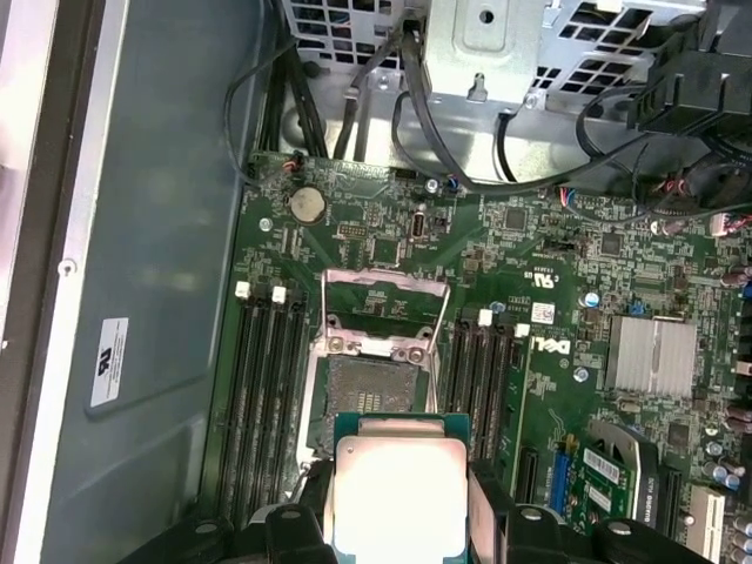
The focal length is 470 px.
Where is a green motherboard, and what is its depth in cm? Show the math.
Location: (525, 294)
Endpoints: (221, 333), (730, 398)
Size in pixels = sqrt((730 - 221)**2 + (398 - 333)**2) = 513 px
Actual size ~ 30.0 cm
Distance from the camera = focal length * actual size / size in pixels = 470 * 30.0 / 513 = 27.5 cm
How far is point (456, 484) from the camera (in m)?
0.148
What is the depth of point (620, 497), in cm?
20.5
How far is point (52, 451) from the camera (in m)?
0.124
